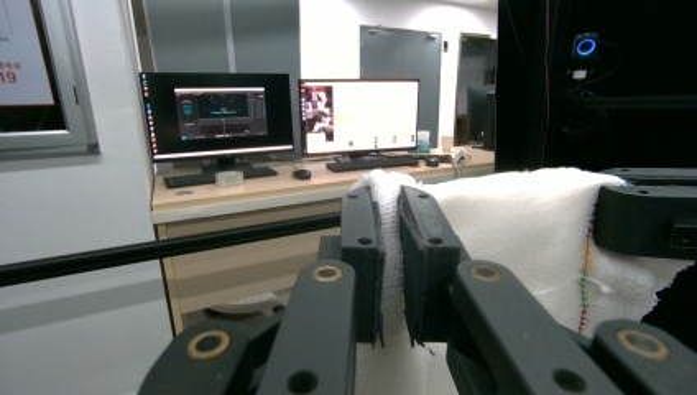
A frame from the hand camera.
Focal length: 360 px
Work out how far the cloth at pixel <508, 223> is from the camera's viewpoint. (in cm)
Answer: That's 11.1 cm.
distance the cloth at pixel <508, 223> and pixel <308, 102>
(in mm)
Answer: That's roughly 1575 mm.
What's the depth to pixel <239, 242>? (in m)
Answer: I'd estimate 0.937 m.
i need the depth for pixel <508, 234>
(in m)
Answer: About 0.112 m.
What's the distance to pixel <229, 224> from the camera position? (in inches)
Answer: It's roughly 47.9 in from the lens.
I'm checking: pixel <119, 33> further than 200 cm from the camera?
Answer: No
